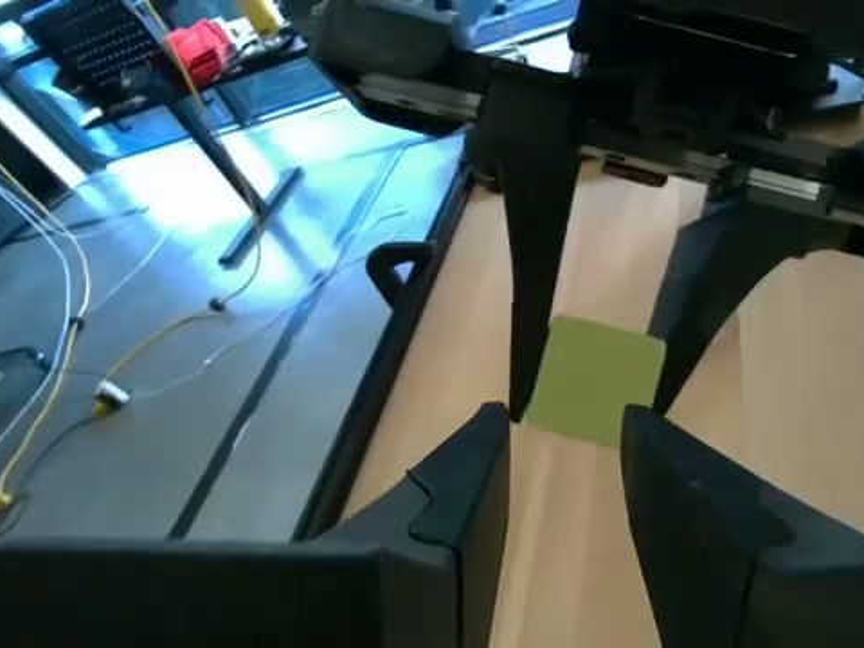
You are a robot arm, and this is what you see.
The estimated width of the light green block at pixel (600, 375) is 3.0cm.
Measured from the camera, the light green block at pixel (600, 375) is 15.6cm away.
